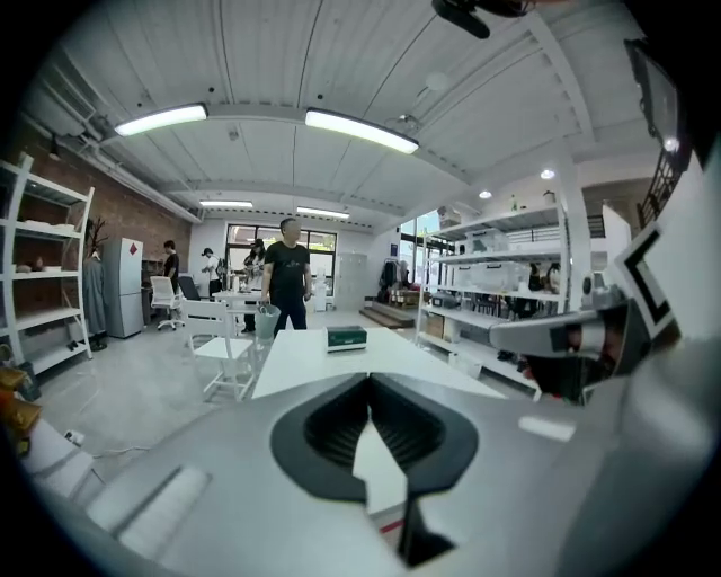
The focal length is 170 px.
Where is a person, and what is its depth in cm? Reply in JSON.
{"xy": [287, 276], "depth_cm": 159.1}
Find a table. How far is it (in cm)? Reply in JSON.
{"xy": [295, 358], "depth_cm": 52.3}
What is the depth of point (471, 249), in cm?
189.7
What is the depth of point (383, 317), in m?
4.019
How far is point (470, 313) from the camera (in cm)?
218.8
